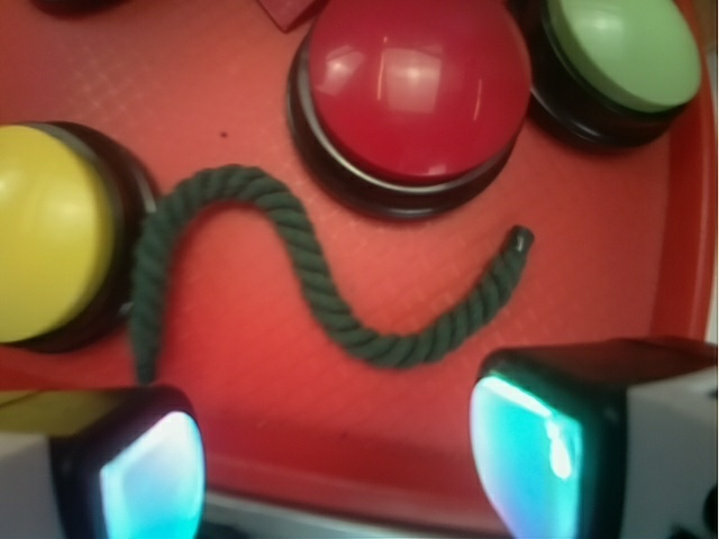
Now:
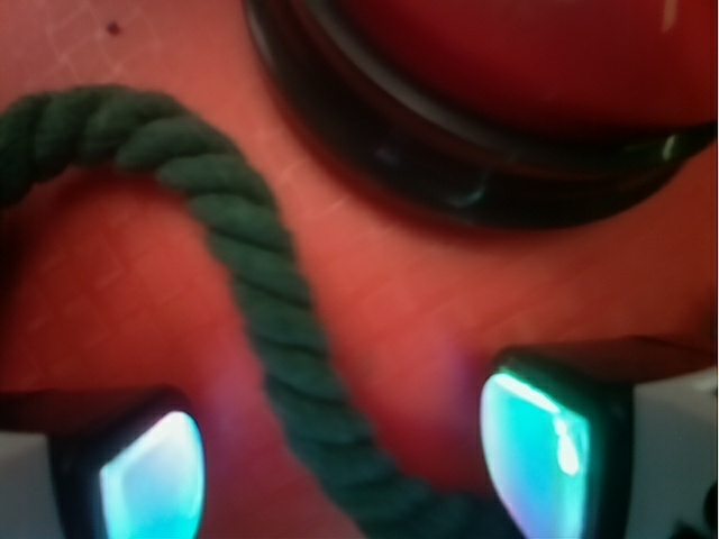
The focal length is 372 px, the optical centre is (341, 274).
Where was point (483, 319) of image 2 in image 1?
[406, 260]
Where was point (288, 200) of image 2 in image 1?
[311, 210]
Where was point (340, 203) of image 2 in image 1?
[335, 210]
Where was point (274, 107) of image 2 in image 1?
[302, 169]
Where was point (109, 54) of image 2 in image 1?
[223, 147]
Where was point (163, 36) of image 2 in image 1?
[248, 138]
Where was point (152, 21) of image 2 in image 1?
[242, 131]
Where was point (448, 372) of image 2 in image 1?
[391, 285]
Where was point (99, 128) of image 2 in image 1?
[233, 184]
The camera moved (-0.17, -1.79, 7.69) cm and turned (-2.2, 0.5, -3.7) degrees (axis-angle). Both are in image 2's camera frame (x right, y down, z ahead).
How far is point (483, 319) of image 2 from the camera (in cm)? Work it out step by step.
In image 1: (406, 260)
Lens distortion: small
Corrected for the turn = (406, 260) rotated by (2.2, -0.5, 3.7) degrees = (404, 250)
Disparity in x = 404 - 483 = -79 px
Pixels from centre = 404 - 341 = 63 px
Depth = (focal length * move right - pixels from centre * move ahead) / disparity = (372 * (-0.17) - 63 * 7.69) / (-79) = (-63.24 - 484.47) / (-79) = -547.71 / (-79) = 6.9 cm
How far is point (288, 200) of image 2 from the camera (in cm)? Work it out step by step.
In image 1: (311, 210)
Lens distortion: small
Corrected for the turn = (311, 210) rotated by (2.2, -0.5, 3.7) degrees = (312, 193)
Disparity in x = 312 - 288 = 24 px
Pixels from centre = 312 - 341 = -29 px
Depth = (focal length * move right - pixels from centre * move ahead) / disparity = (372 * (-0.17) - (-29) * 7.69) / 24 = (-63.24 - (-223.01)) / 24 = 159.77 / 24 = 6.7 cm
